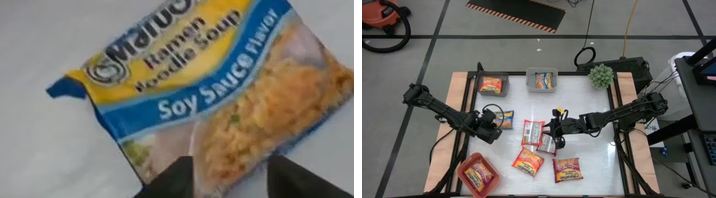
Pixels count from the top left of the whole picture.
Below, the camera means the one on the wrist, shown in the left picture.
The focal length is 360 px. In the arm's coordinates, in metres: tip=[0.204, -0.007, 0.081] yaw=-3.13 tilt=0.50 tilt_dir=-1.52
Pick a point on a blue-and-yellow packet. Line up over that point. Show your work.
Blue-and-yellow packet: at (210, 75)
Spot straight below the gripper: (222, 169)
Gap right in the picture ~ -0.005 m
Gap up in the picture ~ 0.047 m
Picture right, in the arm's axes = (cos(yaw), sin(yaw)) = (cos(-3.13), sin(-3.13)) = (-1.000, -0.012)
Picture up, in the arm's axes = (-sin(yaw), cos(yaw)) = (0.012, -1.000)
Move = gap right * picture right + gap up * picture up = -0.005 * (-1.000, -0.012) + 0.047 * (0.012, -1.000) = (0.006, -0.047) m
Goal = tip + move = (0.204, -0.007) + (0.006, -0.047) = (0.210, -0.054) m
Length of the move = sqrt(0.006**2 + (-0.047)**2) = 0.047 m
Lined up before moving (within 0.02 m)? 0.047 >= 0.02, so no
